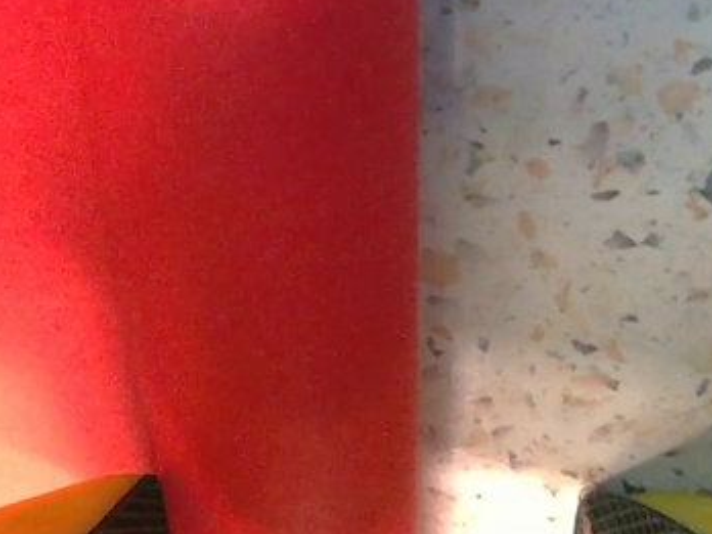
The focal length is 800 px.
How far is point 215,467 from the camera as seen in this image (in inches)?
3.50

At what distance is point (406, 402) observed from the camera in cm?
8.5

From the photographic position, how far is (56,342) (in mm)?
94

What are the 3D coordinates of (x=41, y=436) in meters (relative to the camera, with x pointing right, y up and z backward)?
(-0.039, -0.021, -0.102)

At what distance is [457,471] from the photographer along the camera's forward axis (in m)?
0.09

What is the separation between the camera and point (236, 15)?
0.07 metres

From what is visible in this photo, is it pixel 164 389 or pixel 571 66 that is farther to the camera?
pixel 164 389

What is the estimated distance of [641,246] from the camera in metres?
0.07

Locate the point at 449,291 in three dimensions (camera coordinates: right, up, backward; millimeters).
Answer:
(9, -2, -81)

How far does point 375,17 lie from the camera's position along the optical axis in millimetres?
64

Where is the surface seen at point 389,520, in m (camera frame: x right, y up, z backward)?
(0.004, -0.028, -0.090)

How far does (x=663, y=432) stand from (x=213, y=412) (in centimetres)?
4.7

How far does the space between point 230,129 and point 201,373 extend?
0.03m

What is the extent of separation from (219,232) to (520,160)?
2.9cm

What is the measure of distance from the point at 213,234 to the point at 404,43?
0.99 inches

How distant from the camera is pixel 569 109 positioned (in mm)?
70

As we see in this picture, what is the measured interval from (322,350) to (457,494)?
27 millimetres

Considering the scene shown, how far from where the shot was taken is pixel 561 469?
0.09m
